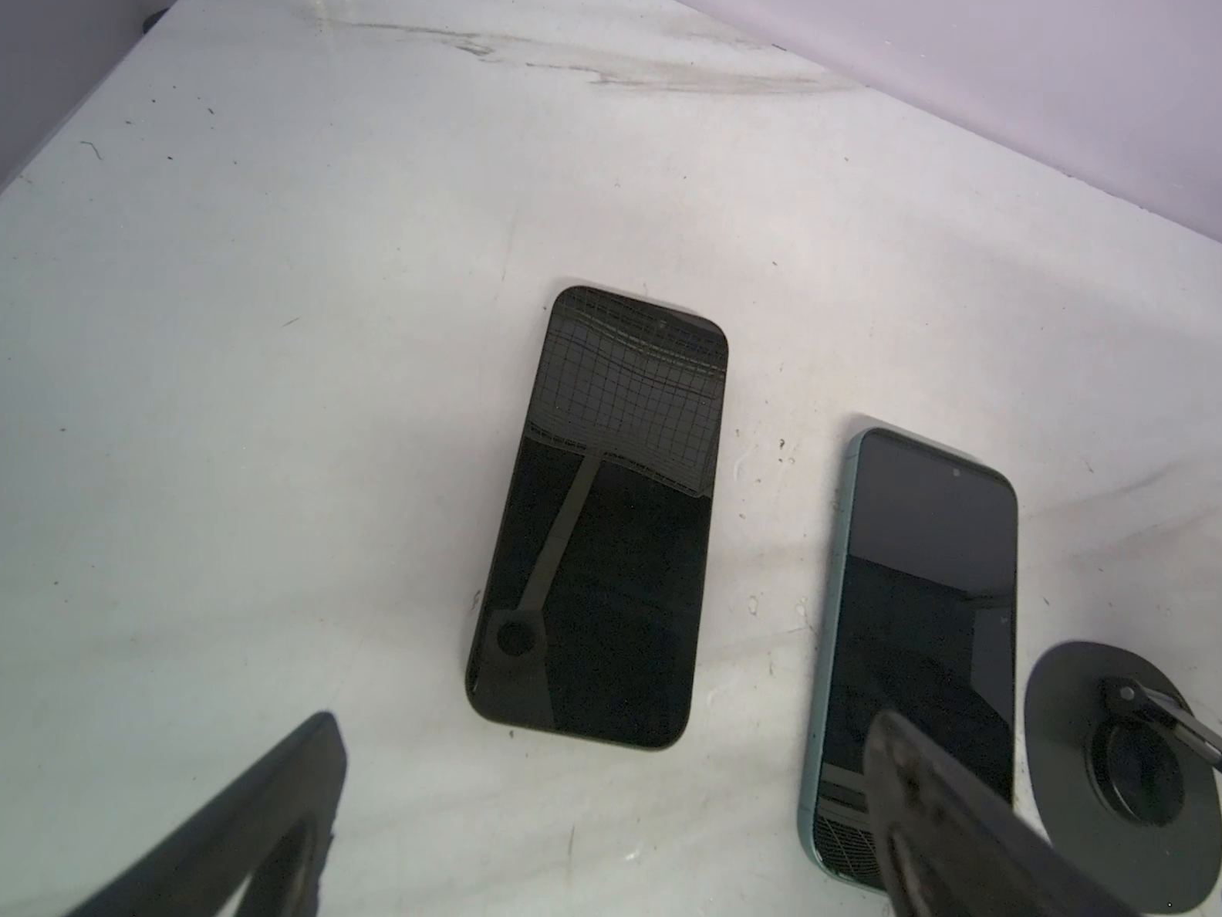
(1) Measured side to side, is the glossy black phone @ column 597, row 515 larger than 10 cm? Return a boolean.
Solution: False
(2) How long is the glossy black phone @ column 597, row 515 in reality? Round it.
Solution: 15 cm
(3) Camera-to-green-edged phone @ column 925, row 619 range? Round it.
Solution: 19 cm
(4) Tell me the distance from the viewpoint to the glossy black phone @ column 597, row 515. Round it.
Solution: 18 cm
